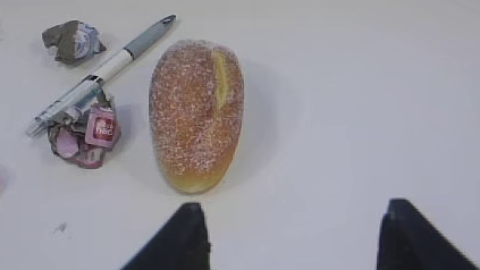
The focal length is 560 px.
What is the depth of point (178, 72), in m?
0.35
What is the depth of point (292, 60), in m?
0.45
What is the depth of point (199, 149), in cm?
34.5
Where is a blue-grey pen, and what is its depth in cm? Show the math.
Location: (81, 95)
Edges: (29, 136), (174, 19)
Span in pixels = sqrt((174 - 29)^2 + (136 - 19)^2) = 186 px
Actual span ≈ 14.5 cm
Distance = focal length * actual span / span in pixels = 560 * 14.5 / 186 = 43.7 cm
